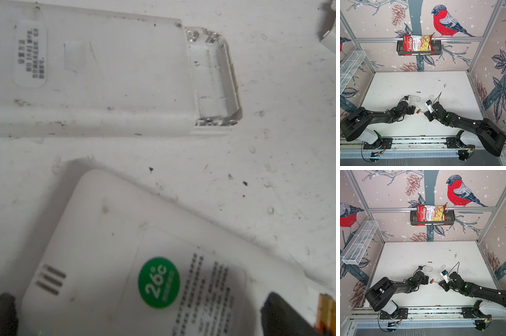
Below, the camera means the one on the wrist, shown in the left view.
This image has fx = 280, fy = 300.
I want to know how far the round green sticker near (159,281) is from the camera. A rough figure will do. 10 centimeters.
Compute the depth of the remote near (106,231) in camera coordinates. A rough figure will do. 10 centimeters.
